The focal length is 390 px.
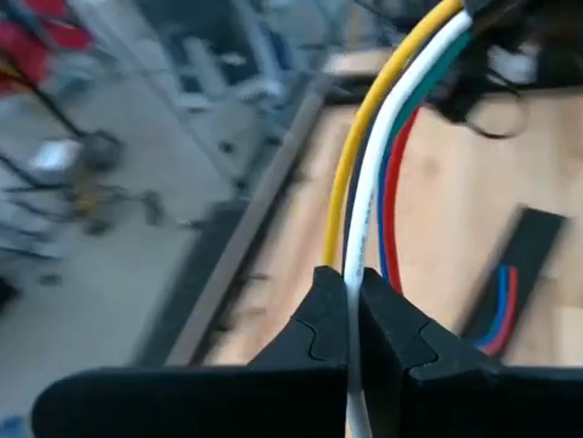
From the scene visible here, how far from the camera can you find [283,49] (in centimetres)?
171.6

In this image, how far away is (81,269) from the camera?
7.032 ft

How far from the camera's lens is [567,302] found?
35.8 cm

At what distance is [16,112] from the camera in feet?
12.605

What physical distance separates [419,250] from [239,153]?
1.884 m

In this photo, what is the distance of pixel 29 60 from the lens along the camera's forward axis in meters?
3.564

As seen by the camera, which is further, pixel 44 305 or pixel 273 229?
pixel 44 305

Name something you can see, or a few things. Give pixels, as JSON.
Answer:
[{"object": "cables", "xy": [378, 145]}]

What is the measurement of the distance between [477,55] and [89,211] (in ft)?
8.625

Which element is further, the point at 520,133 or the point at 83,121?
the point at 83,121

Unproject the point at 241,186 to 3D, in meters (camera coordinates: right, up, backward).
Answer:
(-0.257, 0.166, -2.061)

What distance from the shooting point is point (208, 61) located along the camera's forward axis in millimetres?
1631

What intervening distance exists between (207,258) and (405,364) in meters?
0.948

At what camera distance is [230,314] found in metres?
0.501

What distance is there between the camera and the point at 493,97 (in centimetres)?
57.9

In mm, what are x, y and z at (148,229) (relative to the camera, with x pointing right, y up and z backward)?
(-762, -56, -2162)

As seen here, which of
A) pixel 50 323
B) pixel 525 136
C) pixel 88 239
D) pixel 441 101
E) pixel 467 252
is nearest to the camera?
pixel 441 101

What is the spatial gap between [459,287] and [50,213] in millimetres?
2826
